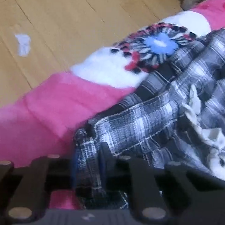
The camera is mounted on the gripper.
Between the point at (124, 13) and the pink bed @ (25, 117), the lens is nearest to the pink bed @ (25, 117).
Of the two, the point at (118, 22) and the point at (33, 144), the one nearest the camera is the point at (33, 144).
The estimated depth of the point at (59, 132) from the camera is 21.8 centimetres.
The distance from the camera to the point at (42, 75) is 79.5 centimetres.
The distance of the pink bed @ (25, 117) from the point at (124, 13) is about 88.6 centimetres.
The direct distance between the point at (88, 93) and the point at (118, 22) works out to 79.5 centimetres.
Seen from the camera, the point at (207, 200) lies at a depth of 6.7 centimetres.
